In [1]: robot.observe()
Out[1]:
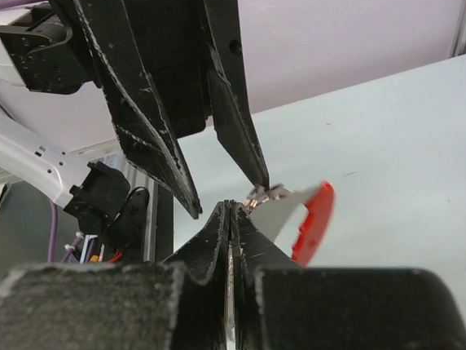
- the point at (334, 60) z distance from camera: 0.703 meters
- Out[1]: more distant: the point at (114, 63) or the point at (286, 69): The point at (286, 69)
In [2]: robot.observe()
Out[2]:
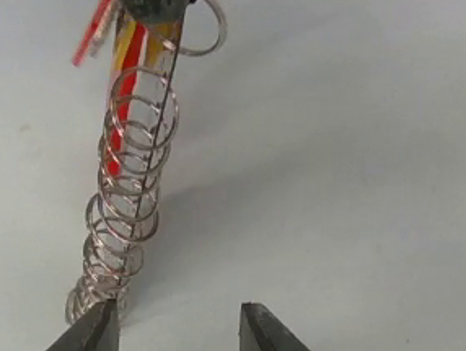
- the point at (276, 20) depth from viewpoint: 0.322 meters
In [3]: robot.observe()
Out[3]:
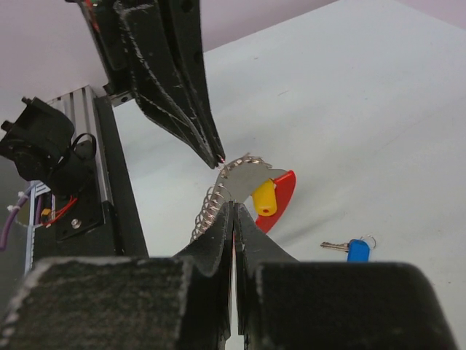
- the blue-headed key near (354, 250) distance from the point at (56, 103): 0.677 meters
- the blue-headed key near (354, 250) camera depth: 0.331 meters
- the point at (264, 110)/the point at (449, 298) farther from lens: The point at (264, 110)
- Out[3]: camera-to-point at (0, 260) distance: 0.417 meters
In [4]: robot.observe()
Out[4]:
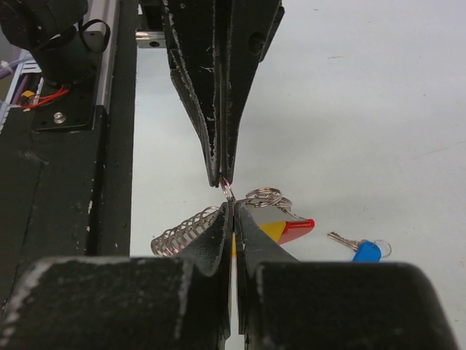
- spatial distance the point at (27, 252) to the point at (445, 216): 0.439 meters
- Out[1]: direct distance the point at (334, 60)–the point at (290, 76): 0.102 meters
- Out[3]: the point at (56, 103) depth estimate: 0.640 meters
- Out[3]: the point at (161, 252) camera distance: 0.381 meters
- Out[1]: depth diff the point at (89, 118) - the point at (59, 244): 0.148 meters
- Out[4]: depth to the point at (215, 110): 0.139 meters
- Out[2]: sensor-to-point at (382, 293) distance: 0.271 meters
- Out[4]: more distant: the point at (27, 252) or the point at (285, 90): The point at (285, 90)
